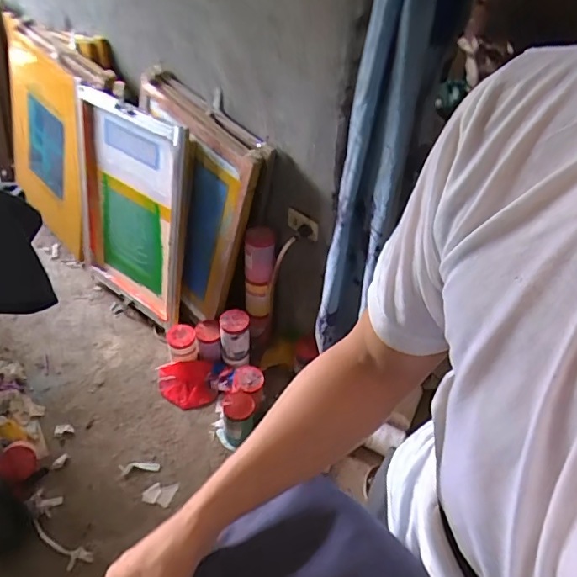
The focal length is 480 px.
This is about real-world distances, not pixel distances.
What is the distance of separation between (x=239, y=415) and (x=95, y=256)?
1.033 metres

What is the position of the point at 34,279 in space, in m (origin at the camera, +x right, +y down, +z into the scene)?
(-0.525, -0.018, 0.999)

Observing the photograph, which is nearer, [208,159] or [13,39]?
[208,159]

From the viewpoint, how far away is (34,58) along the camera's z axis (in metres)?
1.827

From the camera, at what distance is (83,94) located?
154.4cm

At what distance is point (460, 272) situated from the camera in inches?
11.60

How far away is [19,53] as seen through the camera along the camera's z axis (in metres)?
1.921

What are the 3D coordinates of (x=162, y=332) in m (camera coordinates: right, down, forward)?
(-0.484, 0.170, 1.859)

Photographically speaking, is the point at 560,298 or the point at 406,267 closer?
the point at 560,298

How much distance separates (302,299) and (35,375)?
0.968 metres

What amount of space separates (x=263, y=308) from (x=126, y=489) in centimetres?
71.5

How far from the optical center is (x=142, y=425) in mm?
1595

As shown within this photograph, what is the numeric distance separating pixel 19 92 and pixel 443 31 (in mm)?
1863

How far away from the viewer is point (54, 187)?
2118 millimetres

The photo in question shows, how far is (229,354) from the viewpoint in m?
1.660

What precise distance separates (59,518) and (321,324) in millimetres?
935

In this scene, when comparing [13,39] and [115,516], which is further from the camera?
[13,39]

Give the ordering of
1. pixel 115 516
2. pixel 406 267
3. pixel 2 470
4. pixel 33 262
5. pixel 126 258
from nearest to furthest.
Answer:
pixel 406 267, pixel 33 262, pixel 2 470, pixel 115 516, pixel 126 258

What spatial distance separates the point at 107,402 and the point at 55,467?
249 mm

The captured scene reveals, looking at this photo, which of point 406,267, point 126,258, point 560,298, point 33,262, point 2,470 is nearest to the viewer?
point 560,298

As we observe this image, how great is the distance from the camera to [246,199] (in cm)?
145.1

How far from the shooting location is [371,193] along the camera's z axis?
3.787 ft

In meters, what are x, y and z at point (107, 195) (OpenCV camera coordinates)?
(-0.656, -0.336, 1.746)
